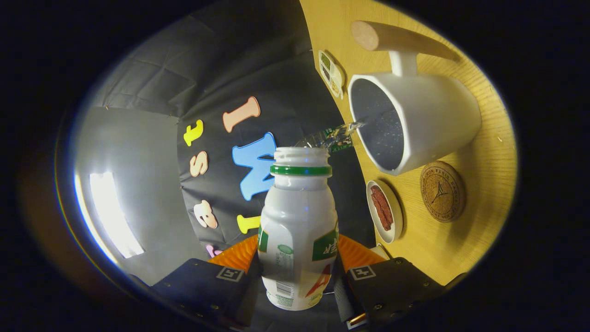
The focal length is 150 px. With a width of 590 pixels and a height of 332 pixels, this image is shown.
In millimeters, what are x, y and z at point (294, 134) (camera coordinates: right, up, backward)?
(-27, 224, -766)

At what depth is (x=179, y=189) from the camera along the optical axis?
97.9 centimetres

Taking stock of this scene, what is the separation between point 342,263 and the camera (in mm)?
81

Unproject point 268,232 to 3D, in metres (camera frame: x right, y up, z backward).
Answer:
(-0.020, -0.045, -0.089)

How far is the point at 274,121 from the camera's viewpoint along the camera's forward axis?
2.583 feet

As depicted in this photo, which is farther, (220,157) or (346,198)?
(220,157)

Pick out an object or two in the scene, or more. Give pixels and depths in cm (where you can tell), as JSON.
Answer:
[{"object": "wooden table", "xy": [489, 184]}, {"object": "round cork coaster", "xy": [441, 191]}, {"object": "white plastic bottle", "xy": [299, 221], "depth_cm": 8.4}, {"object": "white cup", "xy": [415, 121]}]

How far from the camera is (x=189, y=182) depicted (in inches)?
37.46

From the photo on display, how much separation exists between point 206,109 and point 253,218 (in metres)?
0.934

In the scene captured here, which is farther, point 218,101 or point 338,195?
point 218,101

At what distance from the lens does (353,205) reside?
0.685 metres

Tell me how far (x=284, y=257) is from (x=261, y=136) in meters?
0.809

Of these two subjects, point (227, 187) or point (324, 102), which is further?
point (227, 187)

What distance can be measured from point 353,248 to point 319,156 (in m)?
0.086

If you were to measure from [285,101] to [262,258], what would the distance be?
86.2 cm

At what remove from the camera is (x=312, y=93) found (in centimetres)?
73.4

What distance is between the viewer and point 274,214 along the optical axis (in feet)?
0.290

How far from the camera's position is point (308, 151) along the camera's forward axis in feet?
0.295
